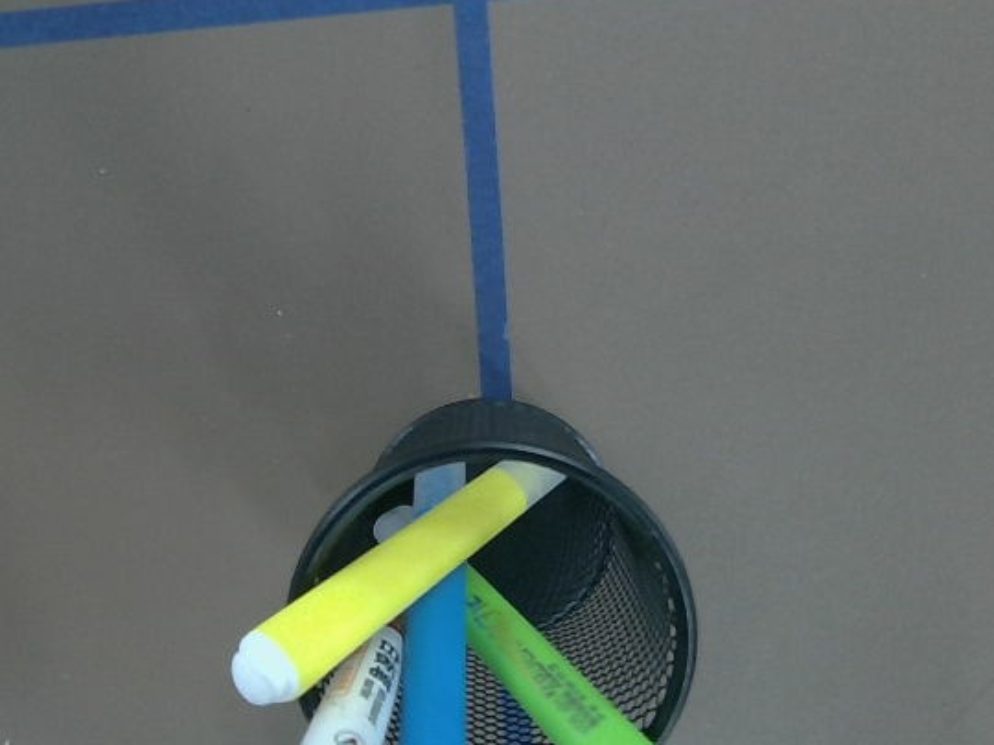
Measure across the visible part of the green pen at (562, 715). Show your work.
Real span: about 1.4 cm
Opposite edges: (545, 731), (593, 688)
Span in pixels = sqrt((593 - 545)^2 + (731 - 688)^2) = 64 px
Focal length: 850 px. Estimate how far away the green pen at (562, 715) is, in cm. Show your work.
Depth = focal length * real span / span in pixels = 850 * 1.4 / 64 = 18.6 cm
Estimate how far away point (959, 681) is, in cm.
28.3
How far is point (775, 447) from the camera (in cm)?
27.1
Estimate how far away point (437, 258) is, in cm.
26.4
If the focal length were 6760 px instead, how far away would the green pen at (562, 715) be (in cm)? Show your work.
Depth = focal length * real span / span in pixels = 6760 * 1.4 / 64 = 147.9 cm
